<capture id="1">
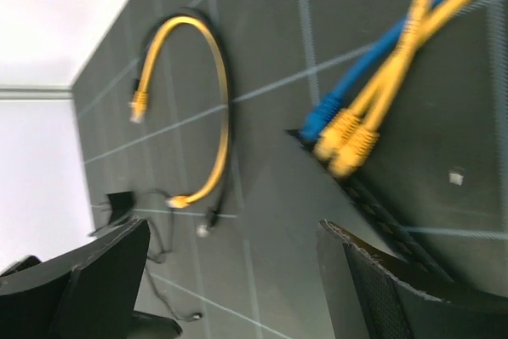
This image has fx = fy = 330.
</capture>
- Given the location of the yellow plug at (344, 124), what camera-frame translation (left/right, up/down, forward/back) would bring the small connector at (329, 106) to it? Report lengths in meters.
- right: 0.007 m, down: 0.012 m, back: 0.007 m
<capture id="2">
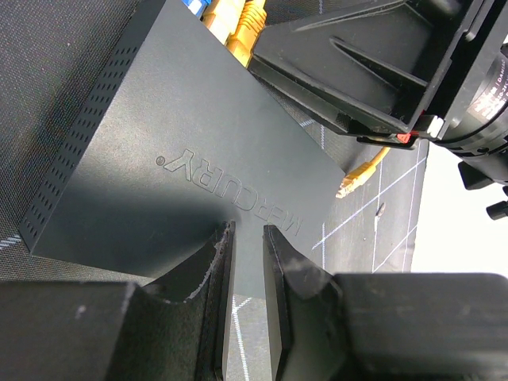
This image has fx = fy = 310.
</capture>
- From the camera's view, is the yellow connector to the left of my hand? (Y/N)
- Y
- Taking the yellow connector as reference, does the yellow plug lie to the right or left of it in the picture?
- right
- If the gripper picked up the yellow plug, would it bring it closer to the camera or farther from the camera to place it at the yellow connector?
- closer
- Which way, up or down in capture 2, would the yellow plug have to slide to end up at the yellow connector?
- up
